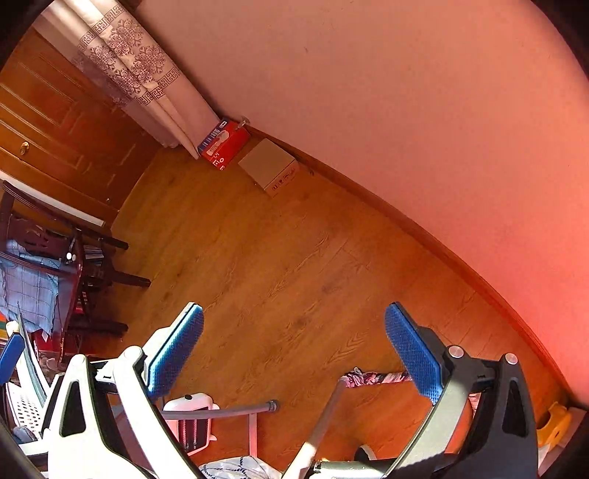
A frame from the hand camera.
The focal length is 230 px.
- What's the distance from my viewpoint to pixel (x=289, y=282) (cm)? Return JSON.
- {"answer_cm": 75.5}
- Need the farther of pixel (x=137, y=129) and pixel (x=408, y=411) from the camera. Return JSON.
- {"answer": "pixel (x=137, y=129)"}
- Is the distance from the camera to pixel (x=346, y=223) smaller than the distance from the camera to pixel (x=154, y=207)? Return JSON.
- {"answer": true}
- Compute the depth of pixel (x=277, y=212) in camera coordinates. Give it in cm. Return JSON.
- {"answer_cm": 83.8}
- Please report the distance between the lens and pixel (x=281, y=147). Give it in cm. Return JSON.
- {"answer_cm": 84.5}
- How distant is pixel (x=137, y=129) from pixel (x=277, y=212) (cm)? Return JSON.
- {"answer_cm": 108.8}
